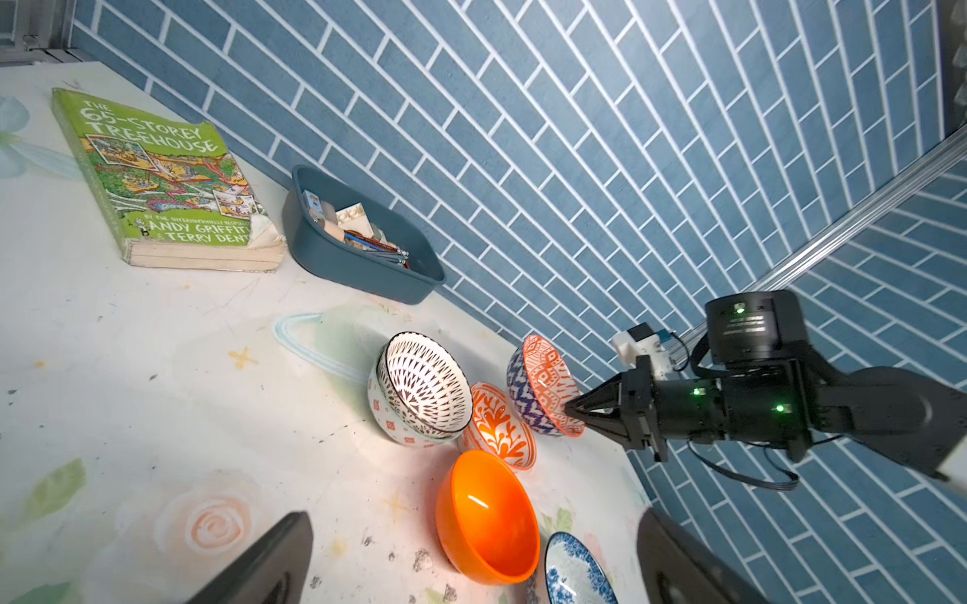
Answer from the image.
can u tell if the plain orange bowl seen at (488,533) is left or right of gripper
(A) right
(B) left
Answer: A
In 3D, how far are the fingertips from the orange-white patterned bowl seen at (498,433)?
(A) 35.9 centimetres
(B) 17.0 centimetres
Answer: A
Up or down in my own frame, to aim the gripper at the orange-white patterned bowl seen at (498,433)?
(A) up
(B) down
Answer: B
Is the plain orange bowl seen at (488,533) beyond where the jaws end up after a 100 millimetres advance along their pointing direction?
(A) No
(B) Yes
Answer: B
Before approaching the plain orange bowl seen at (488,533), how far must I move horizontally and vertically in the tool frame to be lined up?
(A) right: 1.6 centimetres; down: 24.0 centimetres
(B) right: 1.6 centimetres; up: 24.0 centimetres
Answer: A
